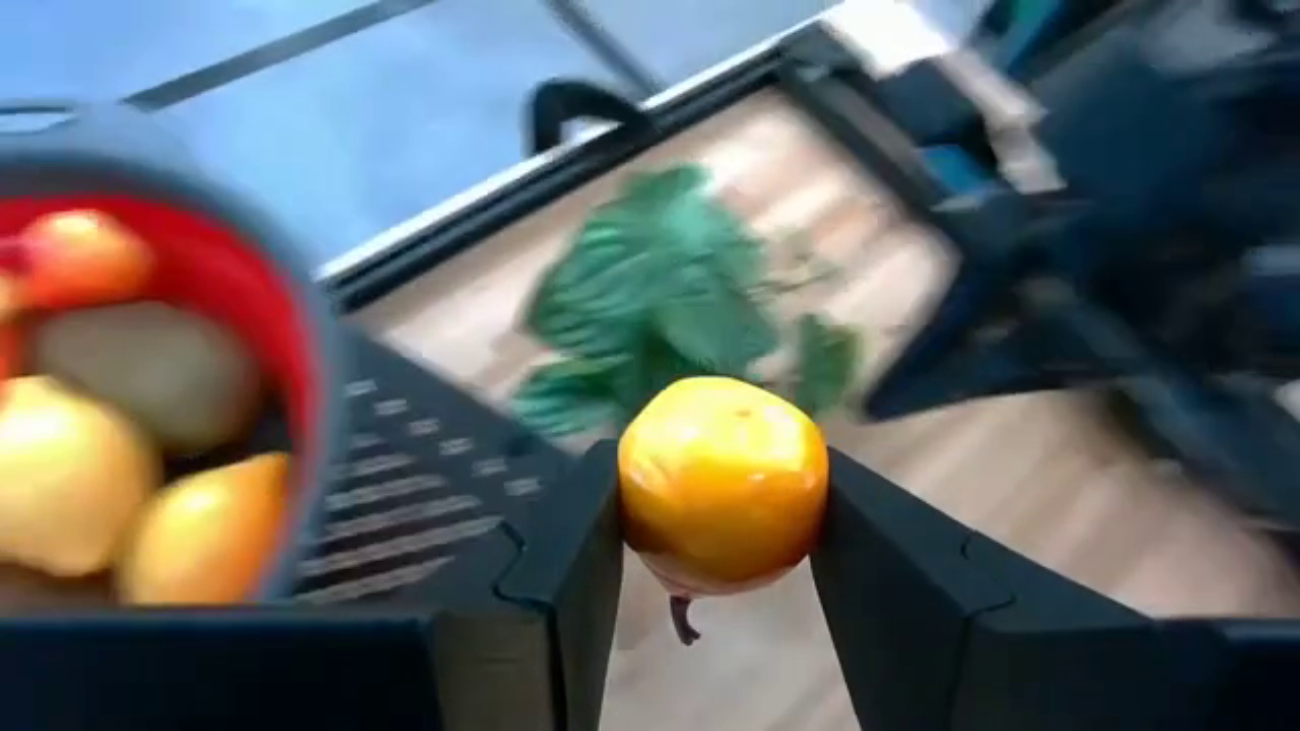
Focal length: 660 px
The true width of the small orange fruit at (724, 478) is 3.0 cm.
